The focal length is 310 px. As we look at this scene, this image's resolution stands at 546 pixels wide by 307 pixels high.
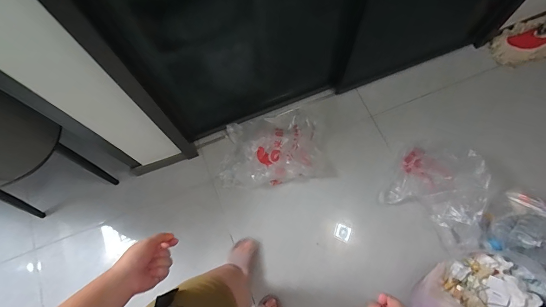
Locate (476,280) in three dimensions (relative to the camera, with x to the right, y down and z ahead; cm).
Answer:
(66.0, 41.3, 102.0)

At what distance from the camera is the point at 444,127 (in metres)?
1.397

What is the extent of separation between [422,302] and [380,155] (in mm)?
602

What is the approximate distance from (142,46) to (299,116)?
66.7cm

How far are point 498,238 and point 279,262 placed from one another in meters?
0.845

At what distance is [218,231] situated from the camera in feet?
4.539

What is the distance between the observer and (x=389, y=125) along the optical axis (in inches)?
56.80

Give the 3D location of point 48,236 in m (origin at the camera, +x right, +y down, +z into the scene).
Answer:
(-0.981, 0.362, 1.375)

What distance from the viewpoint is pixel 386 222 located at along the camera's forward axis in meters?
1.330

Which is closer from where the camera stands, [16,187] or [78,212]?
[16,187]

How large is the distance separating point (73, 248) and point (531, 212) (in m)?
1.872

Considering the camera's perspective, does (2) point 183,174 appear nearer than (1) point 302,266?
No

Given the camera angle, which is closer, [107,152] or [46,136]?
[46,136]

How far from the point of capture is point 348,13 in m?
1.213

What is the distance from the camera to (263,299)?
4.007 ft

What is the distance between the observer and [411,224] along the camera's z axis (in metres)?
1.297

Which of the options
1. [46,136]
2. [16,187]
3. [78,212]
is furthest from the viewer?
[78,212]

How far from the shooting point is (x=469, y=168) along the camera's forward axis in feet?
3.932

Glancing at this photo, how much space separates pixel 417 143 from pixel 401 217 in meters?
0.339

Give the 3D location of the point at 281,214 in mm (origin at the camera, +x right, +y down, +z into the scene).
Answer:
(35, 263, 1344)

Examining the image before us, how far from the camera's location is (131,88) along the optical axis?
995mm

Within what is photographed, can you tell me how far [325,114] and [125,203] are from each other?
3.318ft

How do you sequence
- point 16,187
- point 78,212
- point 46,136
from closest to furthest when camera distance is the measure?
point 46,136
point 16,187
point 78,212
